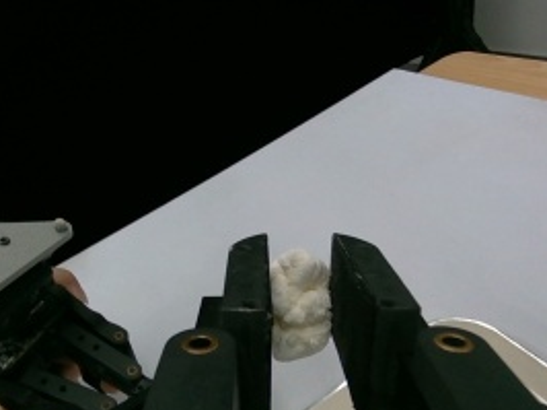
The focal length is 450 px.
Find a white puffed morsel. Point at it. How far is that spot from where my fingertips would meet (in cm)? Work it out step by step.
Where the fingertips would meet: at (297, 268), depth ≈ 11.2 cm
White puffed morsel: at (297, 270), depth ≈ 9.7 cm
Forward = object depth − fingertip depth = 9.7 − 11.2 = -1.5 cm
Right of the fingertips ≈ -0.1 cm
Down from the fingertips ≈ 0.0 cm
Straight-line distance = √(forward² + right² + down²) = √((-1.5)² + (-0.1)² + 0.0²) = 1.5 cm
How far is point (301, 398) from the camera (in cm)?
26.5
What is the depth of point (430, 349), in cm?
6.8
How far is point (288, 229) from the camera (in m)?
0.396
